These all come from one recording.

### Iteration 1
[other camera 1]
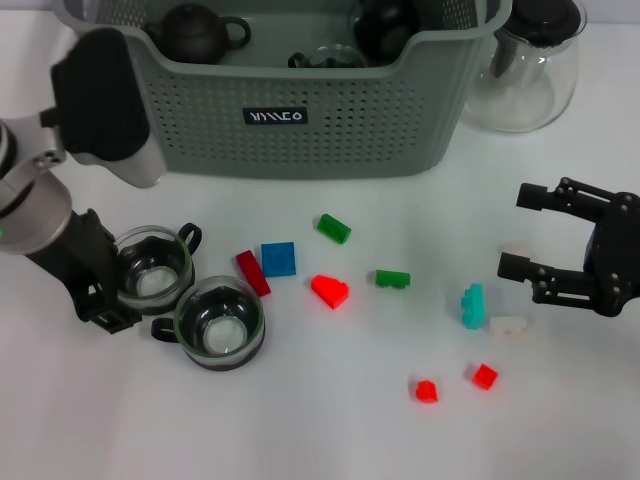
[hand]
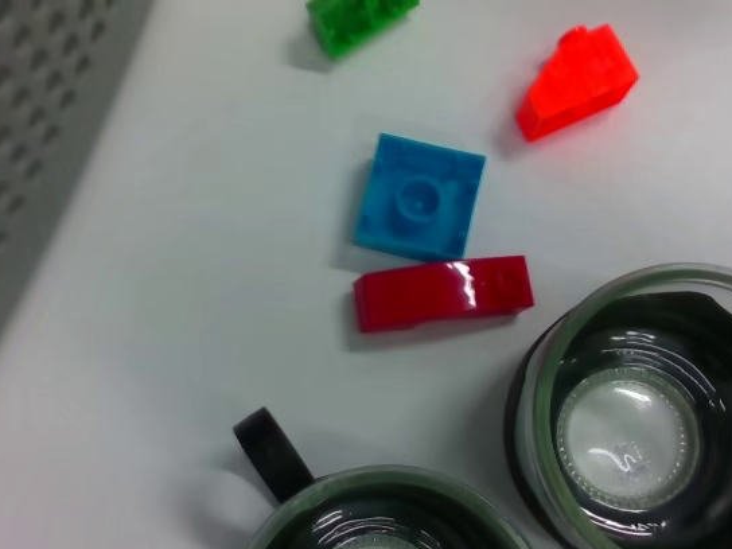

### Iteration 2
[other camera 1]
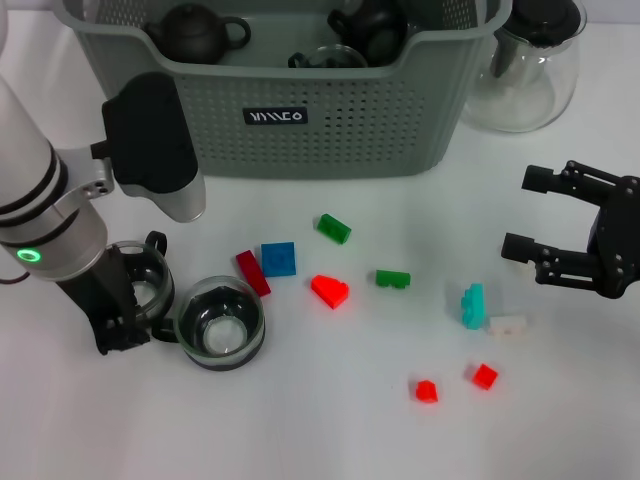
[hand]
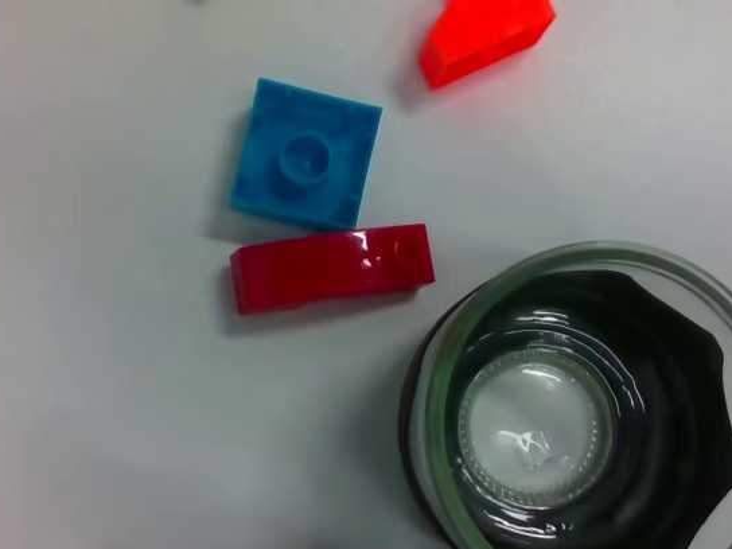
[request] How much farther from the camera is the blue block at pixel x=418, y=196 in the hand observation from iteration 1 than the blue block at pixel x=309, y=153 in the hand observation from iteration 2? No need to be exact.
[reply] 3 cm
